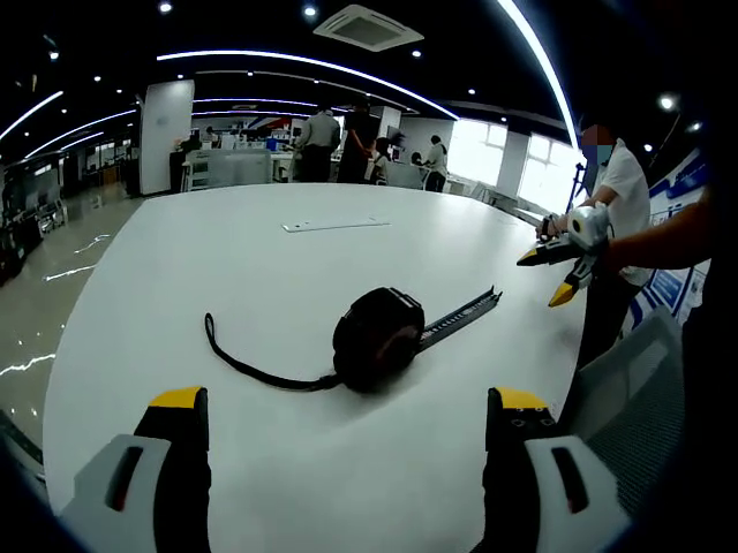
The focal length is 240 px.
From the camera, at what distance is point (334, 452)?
0.506 feet

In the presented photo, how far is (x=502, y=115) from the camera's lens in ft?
13.773

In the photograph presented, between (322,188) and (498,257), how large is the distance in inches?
30.09

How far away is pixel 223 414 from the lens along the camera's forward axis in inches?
6.25

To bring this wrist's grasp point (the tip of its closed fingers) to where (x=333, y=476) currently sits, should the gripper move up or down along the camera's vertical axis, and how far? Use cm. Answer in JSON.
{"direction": "down", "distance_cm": 8.6}

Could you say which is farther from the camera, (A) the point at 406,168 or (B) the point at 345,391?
(A) the point at 406,168

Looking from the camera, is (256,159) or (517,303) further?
(256,159)

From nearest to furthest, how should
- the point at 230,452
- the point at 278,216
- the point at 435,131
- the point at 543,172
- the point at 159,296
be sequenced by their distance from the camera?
the point at 230,452 < the point at 159,296 < the point at 278,216 < the point at 543,172 < the point at 435,131

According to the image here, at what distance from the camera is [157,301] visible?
9.76 inches

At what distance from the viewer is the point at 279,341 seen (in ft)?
0.804

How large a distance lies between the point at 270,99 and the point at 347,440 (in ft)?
23.334

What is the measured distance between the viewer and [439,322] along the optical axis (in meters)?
0.307

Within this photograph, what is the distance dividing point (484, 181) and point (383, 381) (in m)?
6.524

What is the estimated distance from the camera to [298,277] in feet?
1.181

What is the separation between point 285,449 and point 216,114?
7.387 meters

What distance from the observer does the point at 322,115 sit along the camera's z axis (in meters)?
2.489

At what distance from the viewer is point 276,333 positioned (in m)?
0.254

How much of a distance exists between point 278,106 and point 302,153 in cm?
433.4

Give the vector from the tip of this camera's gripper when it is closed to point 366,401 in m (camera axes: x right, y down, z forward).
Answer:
(0.003, 0.051, 0.086)

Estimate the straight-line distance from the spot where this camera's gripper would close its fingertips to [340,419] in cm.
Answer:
9.0

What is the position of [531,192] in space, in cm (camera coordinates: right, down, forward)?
(396.6, -202.7, 431.7)

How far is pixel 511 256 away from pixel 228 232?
30.99 inches

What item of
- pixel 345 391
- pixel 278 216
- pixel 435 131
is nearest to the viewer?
pixel 345 391

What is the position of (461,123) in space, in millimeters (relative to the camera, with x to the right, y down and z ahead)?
(2849, -4357, 5286)

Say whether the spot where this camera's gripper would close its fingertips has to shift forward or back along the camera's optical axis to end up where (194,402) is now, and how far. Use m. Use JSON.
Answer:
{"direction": "back", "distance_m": 0.039}

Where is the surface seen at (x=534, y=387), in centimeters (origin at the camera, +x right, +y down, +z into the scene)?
(22.0, 13.4, 22.4)

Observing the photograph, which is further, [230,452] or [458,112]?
[458,112]
